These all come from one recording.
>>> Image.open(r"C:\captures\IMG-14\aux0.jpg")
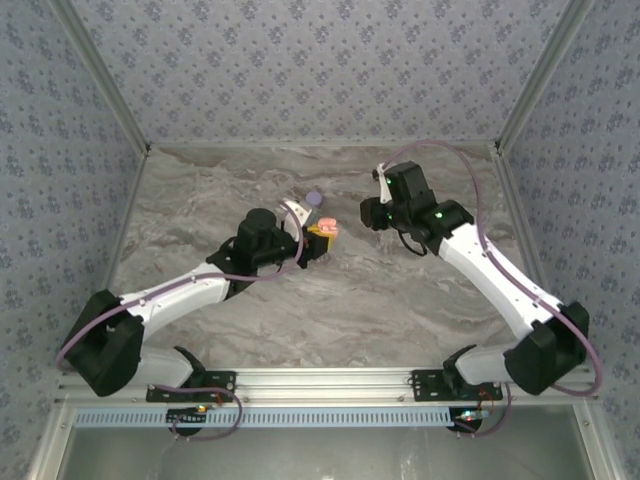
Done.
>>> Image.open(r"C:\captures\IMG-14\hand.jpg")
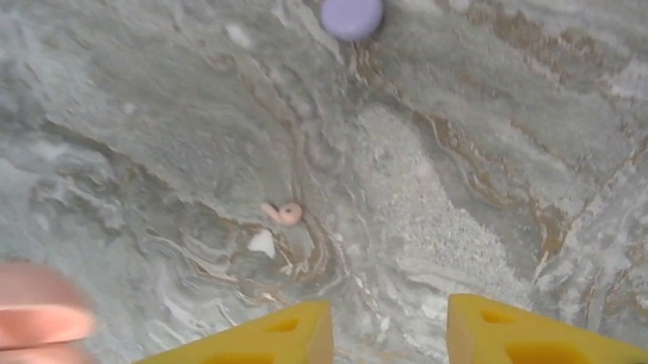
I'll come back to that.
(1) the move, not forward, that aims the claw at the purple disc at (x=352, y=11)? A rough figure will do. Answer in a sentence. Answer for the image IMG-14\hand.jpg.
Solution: To point right at the purple disc at (x=352, y=11), I need to shift 1 inch to the left and 0 inches up.
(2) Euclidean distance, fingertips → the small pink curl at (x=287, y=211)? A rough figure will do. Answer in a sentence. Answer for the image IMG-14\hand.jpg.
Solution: The small pink curl at (x=287, y=211) is located 10 inches from the end effector's fingertips.
